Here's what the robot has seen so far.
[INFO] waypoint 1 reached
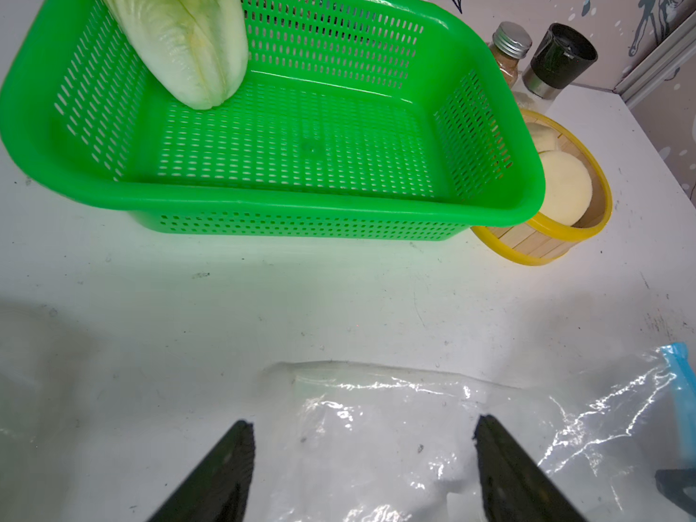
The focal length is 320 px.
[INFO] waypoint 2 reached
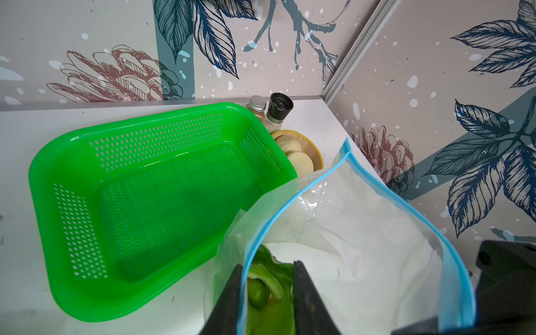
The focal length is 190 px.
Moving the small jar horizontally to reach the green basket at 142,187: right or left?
left
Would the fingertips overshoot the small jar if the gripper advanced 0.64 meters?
yes
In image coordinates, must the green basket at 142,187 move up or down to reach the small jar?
up
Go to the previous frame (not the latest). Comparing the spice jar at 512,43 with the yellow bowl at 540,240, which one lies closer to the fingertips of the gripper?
yellow bowl
